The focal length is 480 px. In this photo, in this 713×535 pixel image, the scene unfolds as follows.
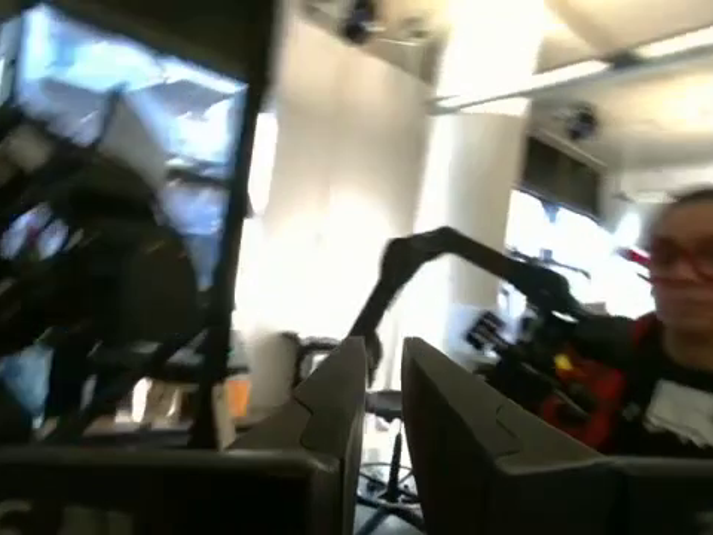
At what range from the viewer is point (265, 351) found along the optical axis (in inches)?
134.42

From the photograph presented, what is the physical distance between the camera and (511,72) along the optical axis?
136.90 inches

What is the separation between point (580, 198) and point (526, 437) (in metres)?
5.257

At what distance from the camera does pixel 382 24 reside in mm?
3372

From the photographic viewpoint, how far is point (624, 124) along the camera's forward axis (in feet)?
14.270

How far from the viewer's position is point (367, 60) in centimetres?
355.6

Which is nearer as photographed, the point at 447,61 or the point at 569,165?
the point at 447,61

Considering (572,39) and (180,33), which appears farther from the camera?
(572,39)

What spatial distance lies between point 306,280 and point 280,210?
541mm

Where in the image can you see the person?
(701,370)

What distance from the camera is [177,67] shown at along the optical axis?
2.784 meters

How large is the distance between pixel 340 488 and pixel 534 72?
3887mm

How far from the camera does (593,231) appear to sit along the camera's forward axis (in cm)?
487.5

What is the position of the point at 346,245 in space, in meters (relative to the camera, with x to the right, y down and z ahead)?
(-0.078, -0.160, 3.608)

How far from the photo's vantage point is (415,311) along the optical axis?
3.291 meters

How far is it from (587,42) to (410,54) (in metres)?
1.227

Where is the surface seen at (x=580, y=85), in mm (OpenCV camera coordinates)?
(1624, -1326, 3572)

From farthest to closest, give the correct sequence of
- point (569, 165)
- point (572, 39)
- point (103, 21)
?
point (569, 165), point (572, 39), point (103, 21)
